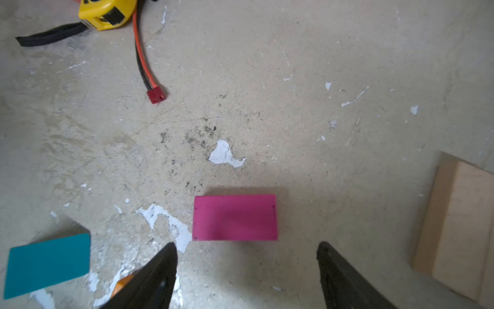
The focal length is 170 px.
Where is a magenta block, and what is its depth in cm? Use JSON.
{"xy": [235, 217], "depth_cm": 12.4}
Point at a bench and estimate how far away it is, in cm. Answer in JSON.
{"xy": [267, 80], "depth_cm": 16.6}
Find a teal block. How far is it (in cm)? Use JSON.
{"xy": [46, 263], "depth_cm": 12.5}
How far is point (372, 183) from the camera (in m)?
0.13
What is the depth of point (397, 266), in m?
0.12
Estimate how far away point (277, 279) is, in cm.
12.4
